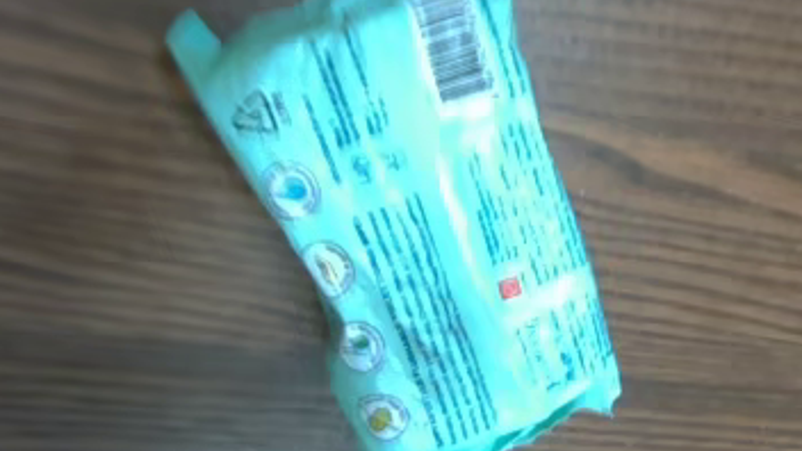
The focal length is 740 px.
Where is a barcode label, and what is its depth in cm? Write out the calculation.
Location: (445, 10)
Opposite edges: (425, 51), (480, 37)
Span in pixels = √((480 − 425)² + (51 − 37)²) = 57 px
Actual span ≈ 1.3 cm
Depth = focal length × actual span / span in pixels = 740 × 1.3 / 57 = 16.9 cm
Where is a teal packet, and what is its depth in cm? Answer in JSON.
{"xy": [363, 94], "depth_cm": 16.5}
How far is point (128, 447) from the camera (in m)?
0.184
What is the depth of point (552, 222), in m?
0.183
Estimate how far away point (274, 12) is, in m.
0.175
